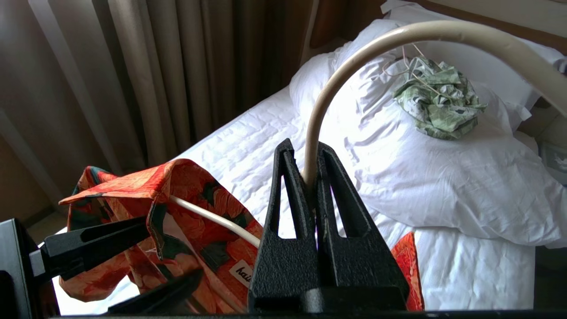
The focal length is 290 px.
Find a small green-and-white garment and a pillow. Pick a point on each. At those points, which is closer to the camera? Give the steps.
Small green-and-white garment: pixel (445, 112), depth ≈ 82.7 cm
Pillow: pixel (479, 65), depth ≈ 118.4 cm
Depths: 82.7 < 118.4
Answer: small green-and-white garment
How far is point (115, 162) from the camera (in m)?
1.667
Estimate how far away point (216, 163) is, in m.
1.037
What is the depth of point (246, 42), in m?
1.807
